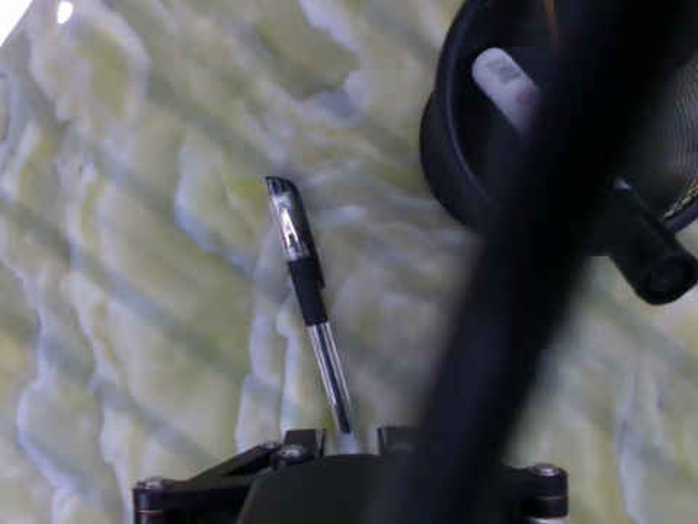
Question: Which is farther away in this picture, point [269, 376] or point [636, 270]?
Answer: Point [269, 376]

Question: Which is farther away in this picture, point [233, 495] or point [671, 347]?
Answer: Point [671, 347]

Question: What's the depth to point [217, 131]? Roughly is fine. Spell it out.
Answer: Eleven inches

